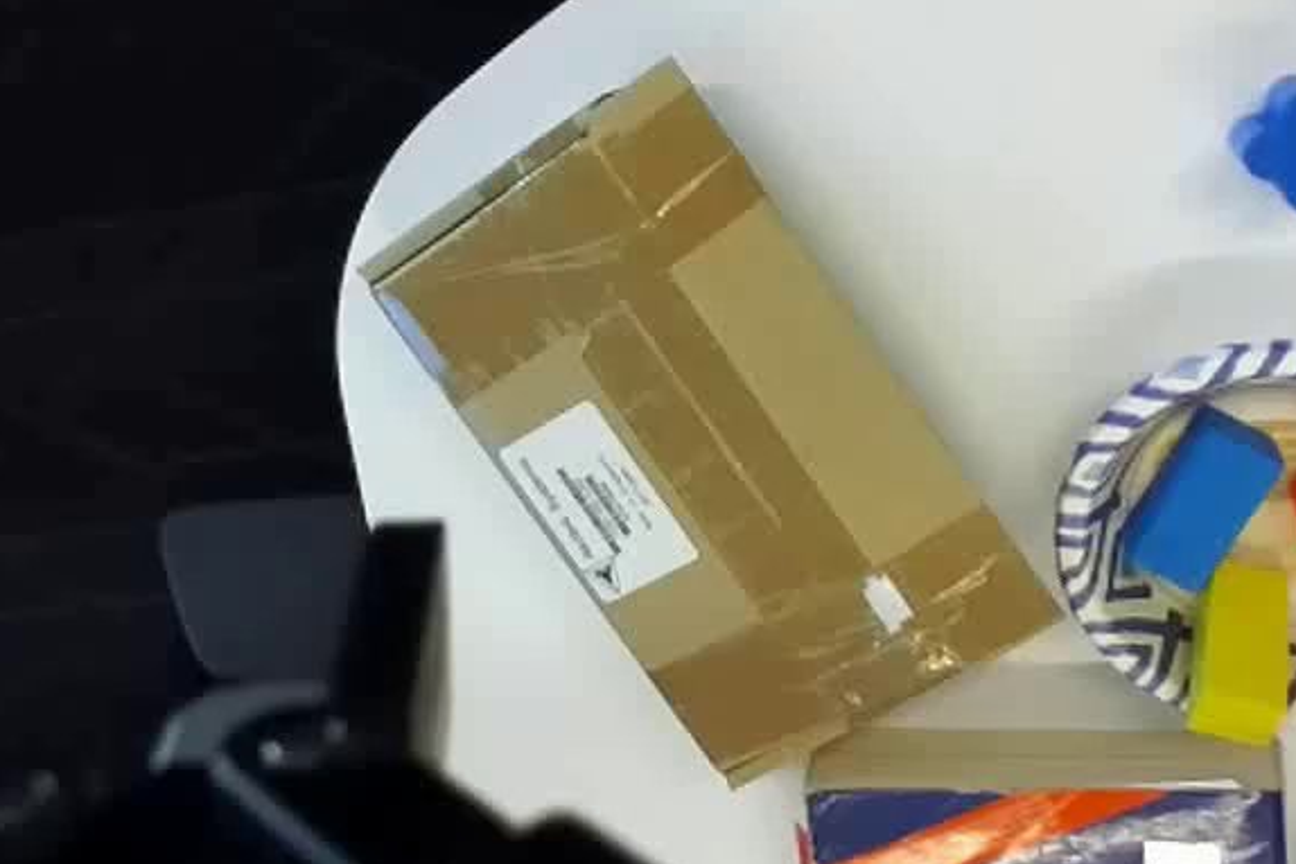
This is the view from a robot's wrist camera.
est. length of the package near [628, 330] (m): 0.257
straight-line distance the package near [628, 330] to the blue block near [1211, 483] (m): 0.219
